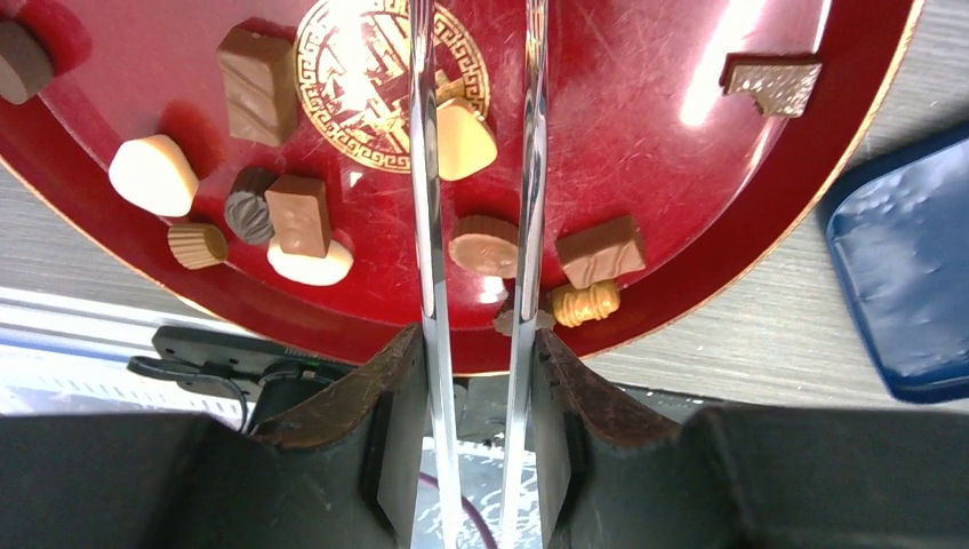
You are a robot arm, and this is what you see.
does the gripper need to shift left to line up with the chocolate @ 603,252
Yes or no? no
Say how far the tool tip is from the blue tray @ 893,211. 7.0 inches
side-to-side offset of the red plate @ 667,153 from fingertips 2.8 inches to the right
From the fingertips, how far forward (along the gripper axis) is the chocolate @ 603,252? 2.3 inches
What's the forward offset of the red plate from the fingertips along the tool axis? 2.9 inches
